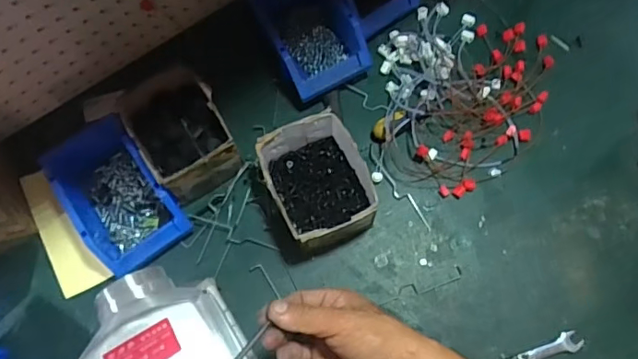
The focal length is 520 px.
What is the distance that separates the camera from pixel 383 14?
0.761 metres

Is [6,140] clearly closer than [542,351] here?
No

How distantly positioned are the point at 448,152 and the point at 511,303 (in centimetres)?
21.6

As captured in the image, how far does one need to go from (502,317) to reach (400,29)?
0.433 metres

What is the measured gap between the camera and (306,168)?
69.6 centimetres

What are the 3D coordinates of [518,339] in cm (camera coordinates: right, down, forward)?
(24.8, 19.9, 64.0)

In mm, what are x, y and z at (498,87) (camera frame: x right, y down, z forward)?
(257, -132, 739)

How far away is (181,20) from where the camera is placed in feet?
2.497

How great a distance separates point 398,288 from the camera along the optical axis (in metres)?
0.667

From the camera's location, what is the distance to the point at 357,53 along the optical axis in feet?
2.360

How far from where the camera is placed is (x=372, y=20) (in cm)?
76.6

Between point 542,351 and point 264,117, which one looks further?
point 264,117

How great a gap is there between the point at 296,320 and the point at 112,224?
0.391 m

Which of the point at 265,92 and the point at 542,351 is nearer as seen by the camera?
the point at 542,351

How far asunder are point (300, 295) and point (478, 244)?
31.5cm

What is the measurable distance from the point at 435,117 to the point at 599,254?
280mm

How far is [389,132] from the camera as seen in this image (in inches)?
27.47

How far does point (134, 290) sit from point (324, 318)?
0.721ft

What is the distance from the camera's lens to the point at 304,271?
0.680m

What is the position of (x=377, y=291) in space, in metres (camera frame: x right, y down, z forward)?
(0.076, 0.146, 0.670)

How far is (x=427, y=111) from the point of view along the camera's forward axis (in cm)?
71.6
